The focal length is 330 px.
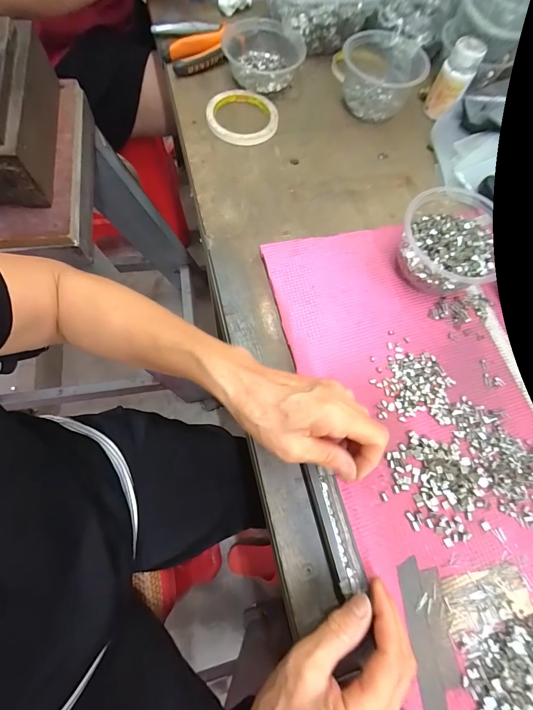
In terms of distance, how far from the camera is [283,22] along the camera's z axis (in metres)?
0.486

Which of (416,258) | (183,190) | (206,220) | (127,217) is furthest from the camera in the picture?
(183,190)

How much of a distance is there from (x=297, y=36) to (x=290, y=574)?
2.300ft

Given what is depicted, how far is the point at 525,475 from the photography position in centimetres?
31.2

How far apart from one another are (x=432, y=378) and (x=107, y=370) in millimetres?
965

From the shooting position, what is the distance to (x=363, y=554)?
0.925 ft

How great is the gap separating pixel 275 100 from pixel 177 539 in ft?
2.165

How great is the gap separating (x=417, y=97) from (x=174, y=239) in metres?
0.593

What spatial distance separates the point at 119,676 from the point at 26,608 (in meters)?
0.206

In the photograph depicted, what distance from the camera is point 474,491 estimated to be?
30.1 centimetres

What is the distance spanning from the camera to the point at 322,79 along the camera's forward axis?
19.95 inches

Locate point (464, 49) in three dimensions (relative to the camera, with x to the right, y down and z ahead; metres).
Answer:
(0.257, -0.396, 0.428)

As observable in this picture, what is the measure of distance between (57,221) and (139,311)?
0.823 feet

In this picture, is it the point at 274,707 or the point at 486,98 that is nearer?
the point at 274,707

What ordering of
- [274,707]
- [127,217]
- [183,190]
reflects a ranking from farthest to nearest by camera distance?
[183,190], [127,217], [274,707]

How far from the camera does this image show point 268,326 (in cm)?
36.2

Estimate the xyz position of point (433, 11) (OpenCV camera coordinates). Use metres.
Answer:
(0.251, -0.517, 0.497)

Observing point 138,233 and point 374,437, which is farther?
point 138,233

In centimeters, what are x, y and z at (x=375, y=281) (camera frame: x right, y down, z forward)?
(12.6, -8.5, 38.0)

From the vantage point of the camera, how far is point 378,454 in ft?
0.820

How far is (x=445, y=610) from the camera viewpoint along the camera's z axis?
0.272 meters

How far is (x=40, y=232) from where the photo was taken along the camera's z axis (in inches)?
16.48

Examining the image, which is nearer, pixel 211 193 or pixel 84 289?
pixel 84 289
